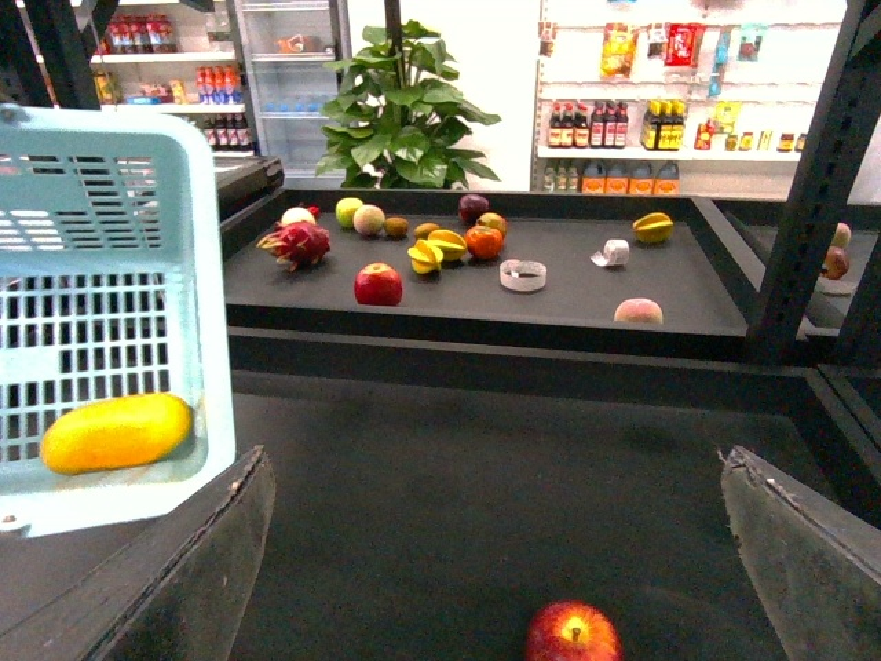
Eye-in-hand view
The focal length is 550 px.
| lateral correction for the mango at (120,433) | Left. |
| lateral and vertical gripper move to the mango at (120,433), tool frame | Left by 27.1 cm, then down by 22.0 cm. |
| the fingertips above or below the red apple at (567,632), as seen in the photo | Above. |
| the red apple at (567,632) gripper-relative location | Right by 9.7 cm, then down by 37.3 cm, then forward by 19.6 cm. |
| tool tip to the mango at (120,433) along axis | 26.8 cm. |
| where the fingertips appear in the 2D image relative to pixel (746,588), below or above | Above. |
